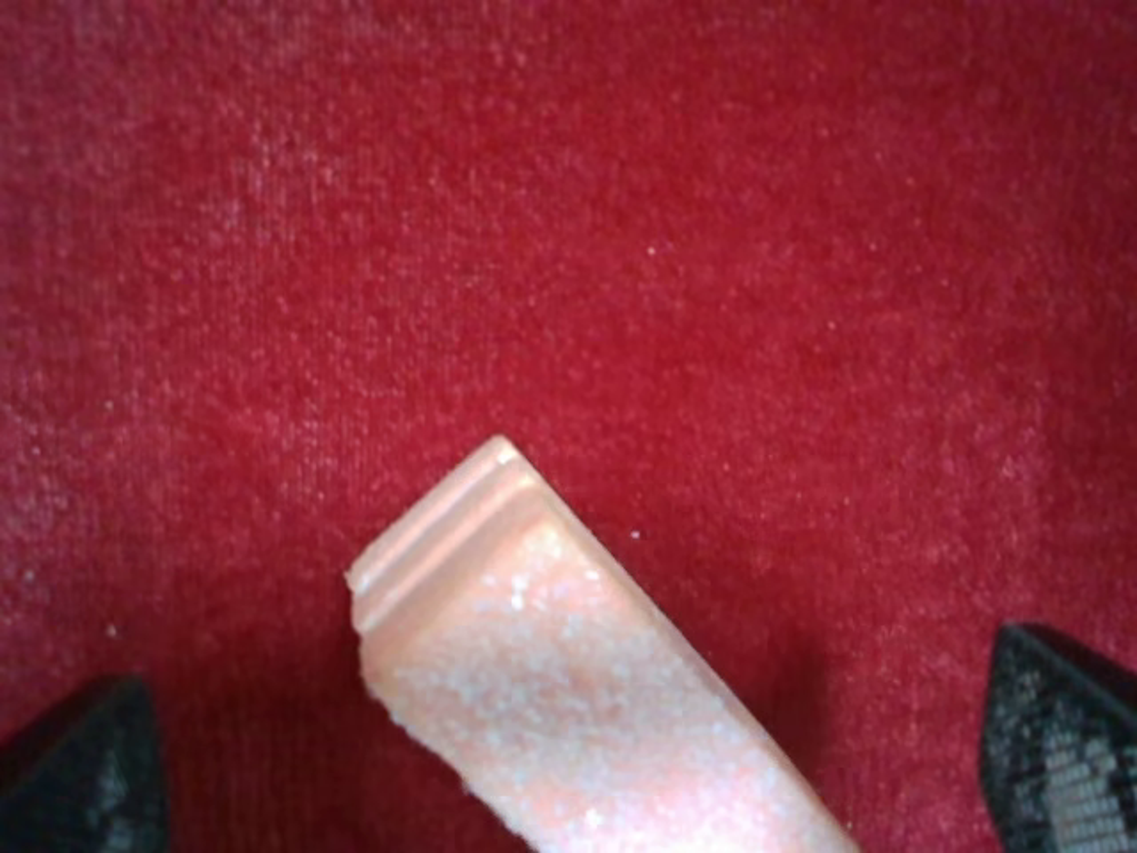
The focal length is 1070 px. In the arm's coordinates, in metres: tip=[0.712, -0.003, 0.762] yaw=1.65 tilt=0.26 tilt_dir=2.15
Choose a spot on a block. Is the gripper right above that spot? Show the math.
Block: pixel (535, 660)
Where the gripper would land: (607, 708)
Offset right in the picture ≈ -0.008 m
Offset up in the picture ≈ 0.009 m
Picture right, in the arm's axes = (cos(yaw), sin(yaw)) = (cos(1.65), sin(1.65)) = (-0.079, 0.997)
Picture up, in the arm's axes = (-sin(yaw), cos(yaw)) = (-0.997, -0.079)
Move = offset right · picture right + offset up · picture up = -0.008 · (-0.079, 0.997) + 0.009 · (-0.997, -0.079) = (-0.008, -0.009) m
Target = tip + move = (0.712, -0.003) + (-0.008, -0.009) = (0.704, -0.012) m
Length of the move = √((-0.008)² + (-0.009)²) = 0.012 m
Lined up (within 0.02 m)? 0.012 < 0.02, so yes
